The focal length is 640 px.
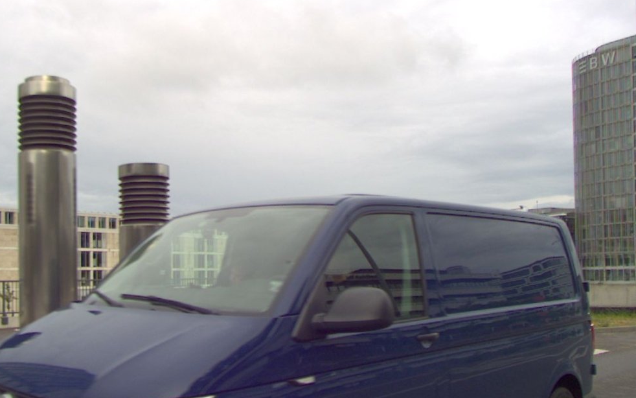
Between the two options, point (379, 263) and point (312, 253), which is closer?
point (312, 253)

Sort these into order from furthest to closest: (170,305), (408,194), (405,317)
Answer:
(408,194) > (405,317) > (170,305)

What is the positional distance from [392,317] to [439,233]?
70 centimetres

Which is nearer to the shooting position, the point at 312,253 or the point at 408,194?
the point at 312,253

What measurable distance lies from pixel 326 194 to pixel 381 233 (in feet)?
1.59

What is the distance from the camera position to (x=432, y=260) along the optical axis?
12.1ft

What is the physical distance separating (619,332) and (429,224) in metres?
14.0

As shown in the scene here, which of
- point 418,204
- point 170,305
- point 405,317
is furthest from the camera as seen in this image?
point 418,204

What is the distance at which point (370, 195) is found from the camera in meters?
3.53

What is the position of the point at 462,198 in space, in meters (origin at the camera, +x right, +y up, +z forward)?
(0.94, -0.01, 4.56)

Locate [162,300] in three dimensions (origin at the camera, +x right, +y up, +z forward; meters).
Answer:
(-0.77, -0.48, 3.11)

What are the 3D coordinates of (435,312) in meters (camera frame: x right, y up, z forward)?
(0.63, -0.60, 3.65)

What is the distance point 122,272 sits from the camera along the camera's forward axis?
3.97 m

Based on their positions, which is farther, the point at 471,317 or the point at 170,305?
the point at 471,317

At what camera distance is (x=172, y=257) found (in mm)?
4243

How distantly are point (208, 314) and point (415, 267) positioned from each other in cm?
146

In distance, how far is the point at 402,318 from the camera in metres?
3.34

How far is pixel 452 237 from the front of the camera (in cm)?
401

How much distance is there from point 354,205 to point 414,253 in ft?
2.22

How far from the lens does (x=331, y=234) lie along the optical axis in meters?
3.24

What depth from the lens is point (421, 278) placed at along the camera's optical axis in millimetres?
3783

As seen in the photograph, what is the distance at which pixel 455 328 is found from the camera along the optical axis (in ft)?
12.3

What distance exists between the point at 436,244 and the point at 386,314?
0.70 meters
